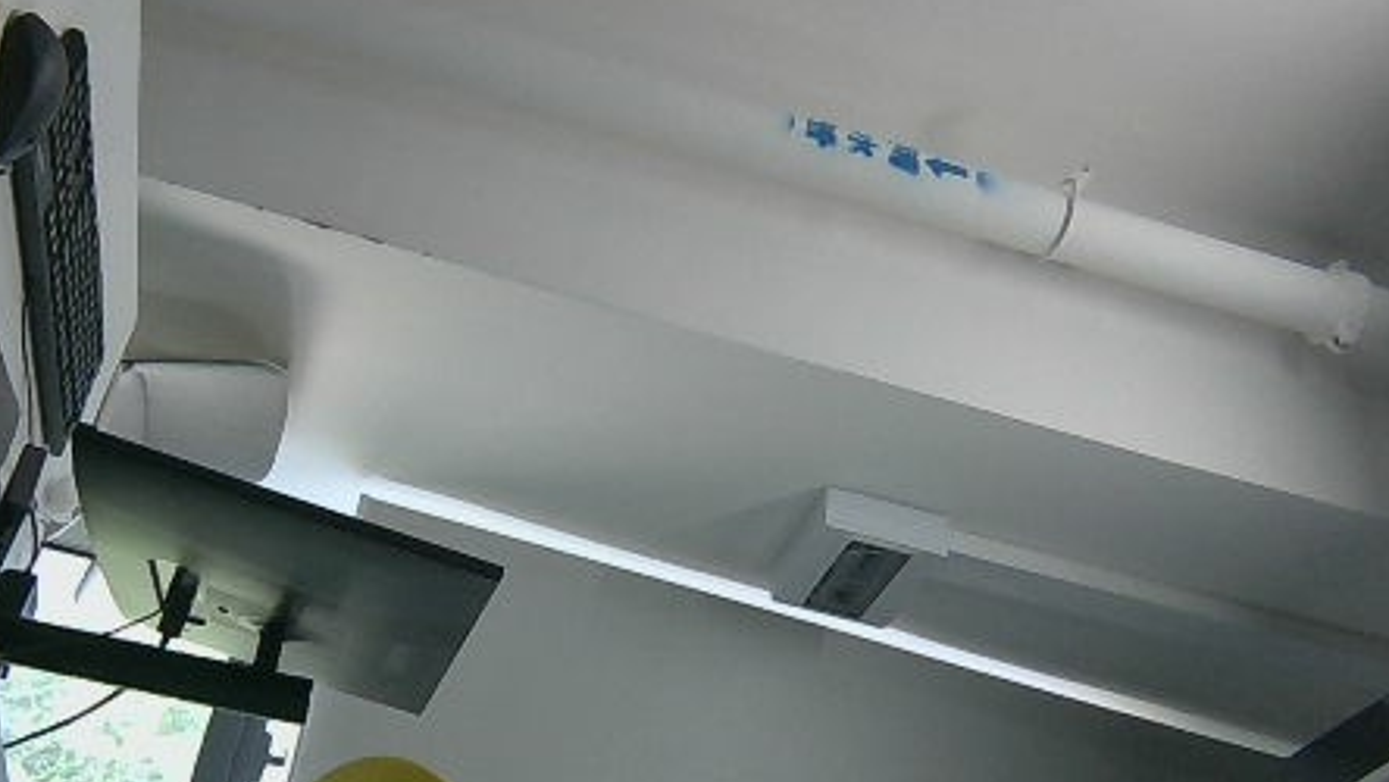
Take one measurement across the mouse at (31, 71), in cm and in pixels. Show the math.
Real size ≈ 10.0 cm
Opposite edges: (21, 154), (39, 17)
Size in the image = √((39 − 21)² + (154 − 17)²) = 138 px
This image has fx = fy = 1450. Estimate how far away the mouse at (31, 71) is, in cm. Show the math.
Depth = focal length × real size / size in the image = 1450 × 10.0 / 138 = 105.1 cm
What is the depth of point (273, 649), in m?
1.26
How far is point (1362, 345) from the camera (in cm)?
265.2
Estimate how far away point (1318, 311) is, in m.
2.60
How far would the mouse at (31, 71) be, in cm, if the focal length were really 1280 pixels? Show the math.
Depth = focal length × real size / size in the image = 1280 × 10.0 / 138 = 92.8 cm
